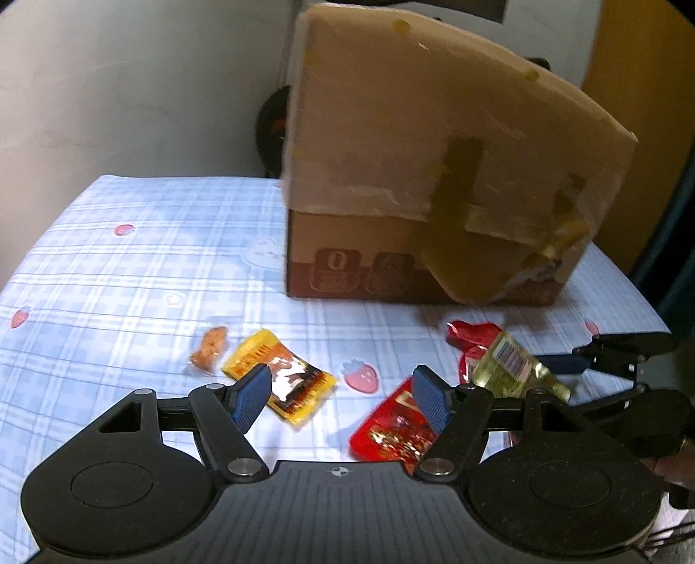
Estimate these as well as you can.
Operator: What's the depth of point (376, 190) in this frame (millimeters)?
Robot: It's 213 mm away.
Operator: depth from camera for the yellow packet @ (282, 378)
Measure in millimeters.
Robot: Estimated at 198 mm.
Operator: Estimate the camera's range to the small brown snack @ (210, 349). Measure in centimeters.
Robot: About 20.6 cm from the camera.
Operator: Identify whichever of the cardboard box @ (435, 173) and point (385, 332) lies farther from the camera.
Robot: Point (385, 332) is further away.
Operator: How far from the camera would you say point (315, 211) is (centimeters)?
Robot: Point (315, 211) sits about 21.9 cm away.
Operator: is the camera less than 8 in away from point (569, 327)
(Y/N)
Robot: N
